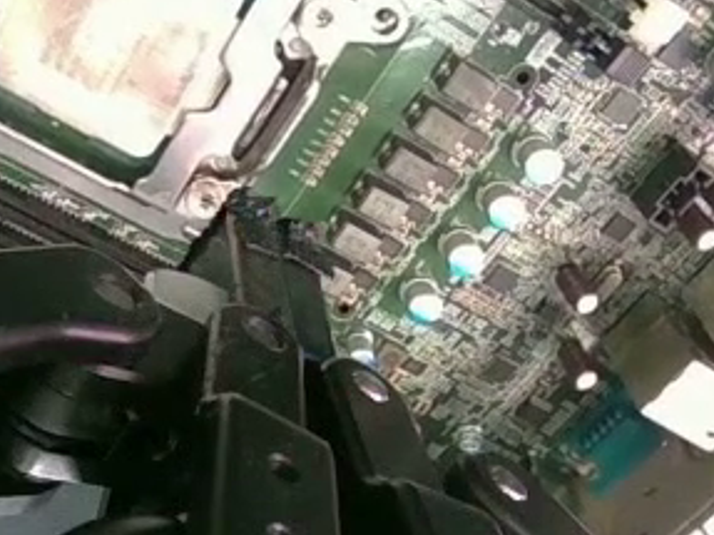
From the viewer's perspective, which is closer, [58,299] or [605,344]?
[58,299]

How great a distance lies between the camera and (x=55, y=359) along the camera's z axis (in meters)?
0.10

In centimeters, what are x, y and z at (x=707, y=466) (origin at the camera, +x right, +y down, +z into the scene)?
(7.9, 4.6, 23.9)

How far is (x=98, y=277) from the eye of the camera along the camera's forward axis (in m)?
0.11

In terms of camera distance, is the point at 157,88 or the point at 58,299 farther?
the point at 157,88

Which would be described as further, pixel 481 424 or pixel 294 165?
pixel 481 424

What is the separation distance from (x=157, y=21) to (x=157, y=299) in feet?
0.29

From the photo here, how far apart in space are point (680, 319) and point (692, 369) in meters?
0.02

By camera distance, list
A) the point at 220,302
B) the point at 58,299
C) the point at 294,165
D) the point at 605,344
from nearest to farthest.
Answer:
the point at 58,299
the point at 220,302
the point at 294,165
the point at 605,344

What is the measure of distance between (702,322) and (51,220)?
147 millimetres

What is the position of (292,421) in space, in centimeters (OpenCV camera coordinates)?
(-0.7, 1.7, 10.7)

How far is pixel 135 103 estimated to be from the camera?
7.86 inches

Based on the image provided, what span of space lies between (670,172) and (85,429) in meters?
0.16

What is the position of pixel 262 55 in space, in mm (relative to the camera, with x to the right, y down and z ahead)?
(-19, -42, 199)

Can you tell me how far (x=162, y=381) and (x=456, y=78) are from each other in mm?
118

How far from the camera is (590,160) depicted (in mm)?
227

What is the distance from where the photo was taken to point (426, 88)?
21.4cm

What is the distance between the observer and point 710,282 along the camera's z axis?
0.782ft

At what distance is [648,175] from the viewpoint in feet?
0.76

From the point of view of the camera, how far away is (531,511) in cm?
11.6

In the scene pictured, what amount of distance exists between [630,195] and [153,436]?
5.98 inches

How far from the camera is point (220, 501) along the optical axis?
82mm

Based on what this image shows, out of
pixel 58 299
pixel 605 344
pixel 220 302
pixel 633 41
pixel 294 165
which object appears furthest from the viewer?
pixel 605 344
